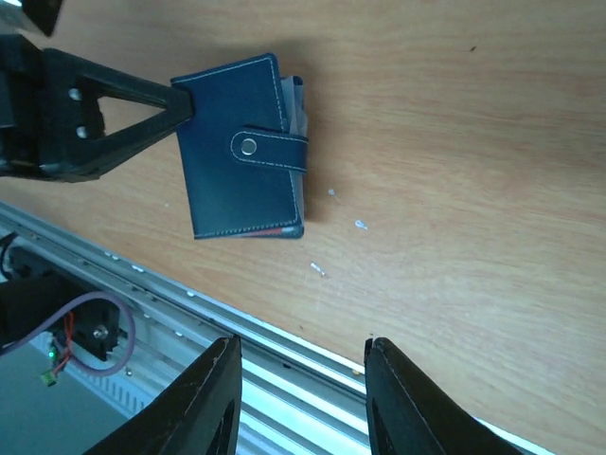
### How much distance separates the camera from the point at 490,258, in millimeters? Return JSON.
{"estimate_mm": 210}

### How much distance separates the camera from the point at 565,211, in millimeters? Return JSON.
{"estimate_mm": 191}

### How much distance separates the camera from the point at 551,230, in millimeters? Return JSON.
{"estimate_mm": 195}

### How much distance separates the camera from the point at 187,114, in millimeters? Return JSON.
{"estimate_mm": 228}

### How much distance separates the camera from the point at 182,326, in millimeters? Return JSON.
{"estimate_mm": 338}

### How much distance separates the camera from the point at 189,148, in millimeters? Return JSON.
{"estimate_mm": 236}

